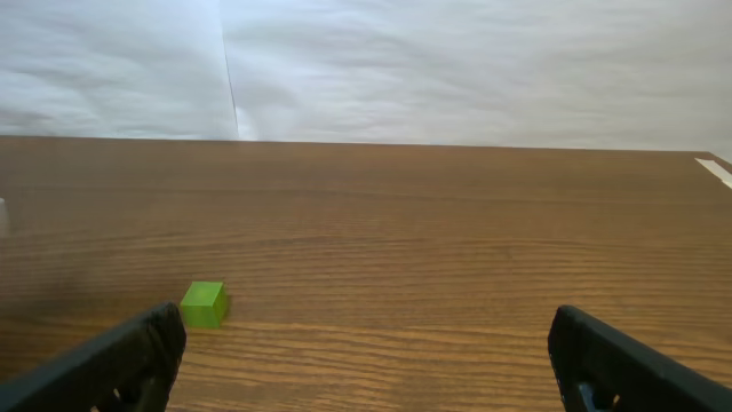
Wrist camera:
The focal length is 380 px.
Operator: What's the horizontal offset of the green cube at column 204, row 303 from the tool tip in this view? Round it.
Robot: 5 inches left
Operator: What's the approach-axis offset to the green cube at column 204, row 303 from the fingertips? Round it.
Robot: 6 inches
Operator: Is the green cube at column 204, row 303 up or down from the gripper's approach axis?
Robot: down
